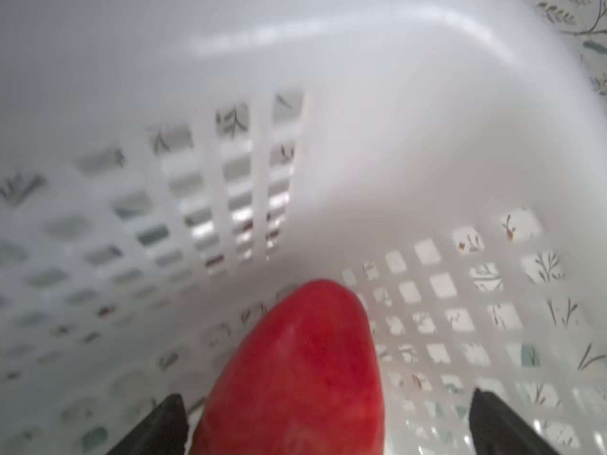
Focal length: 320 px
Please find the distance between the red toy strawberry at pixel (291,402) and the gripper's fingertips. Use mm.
Around 13 mm

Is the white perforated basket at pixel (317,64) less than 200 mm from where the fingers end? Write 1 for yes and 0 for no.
1

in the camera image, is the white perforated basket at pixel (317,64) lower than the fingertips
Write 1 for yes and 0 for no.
0

